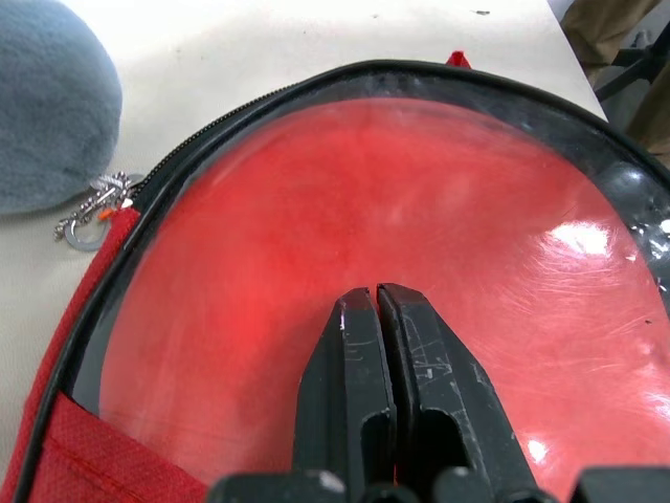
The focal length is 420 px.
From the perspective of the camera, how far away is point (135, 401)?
9.0 centimetres

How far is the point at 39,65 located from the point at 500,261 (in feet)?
0.451

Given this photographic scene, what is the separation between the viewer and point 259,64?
0.615ft

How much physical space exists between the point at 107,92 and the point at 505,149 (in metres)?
0.133

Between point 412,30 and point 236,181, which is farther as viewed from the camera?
point 412,30

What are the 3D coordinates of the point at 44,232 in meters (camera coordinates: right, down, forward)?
(-0.092, -0.007, 0.130)

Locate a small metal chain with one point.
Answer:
[89,204]

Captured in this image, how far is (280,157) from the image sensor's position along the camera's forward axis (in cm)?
13.1

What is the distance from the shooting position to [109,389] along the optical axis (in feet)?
0.290

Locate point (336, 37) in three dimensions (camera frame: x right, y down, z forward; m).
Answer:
(0.001, -0.108, 0.203)

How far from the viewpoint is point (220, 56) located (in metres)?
0.188

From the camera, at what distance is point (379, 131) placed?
0.143 meters

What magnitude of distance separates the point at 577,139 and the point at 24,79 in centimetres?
17.3

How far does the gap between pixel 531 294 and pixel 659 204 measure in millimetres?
62

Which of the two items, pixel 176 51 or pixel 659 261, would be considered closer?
pixel 659 261

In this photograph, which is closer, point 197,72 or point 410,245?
point 410,245

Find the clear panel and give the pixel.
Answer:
(419, 210)

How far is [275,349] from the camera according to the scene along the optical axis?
4.01 inches

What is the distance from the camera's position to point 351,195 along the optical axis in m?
0.129
